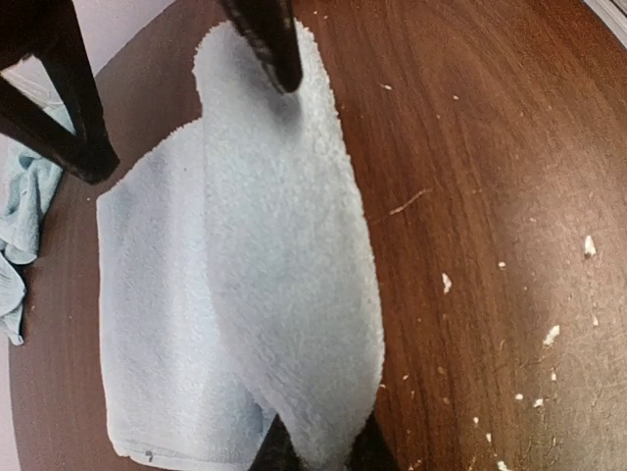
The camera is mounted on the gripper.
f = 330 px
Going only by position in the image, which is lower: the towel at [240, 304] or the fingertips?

the fingertips

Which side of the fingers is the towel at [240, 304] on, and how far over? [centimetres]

left by 2.2

